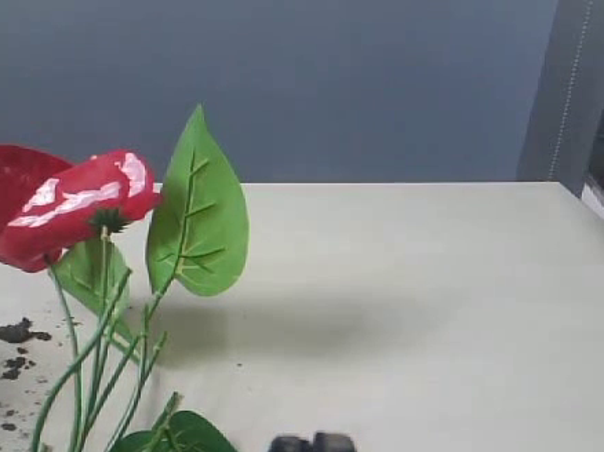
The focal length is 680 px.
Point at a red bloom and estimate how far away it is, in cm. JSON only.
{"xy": [21, 206], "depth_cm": 45.0}
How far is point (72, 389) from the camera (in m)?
0.426
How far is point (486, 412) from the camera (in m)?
0.426
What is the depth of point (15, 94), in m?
0.892
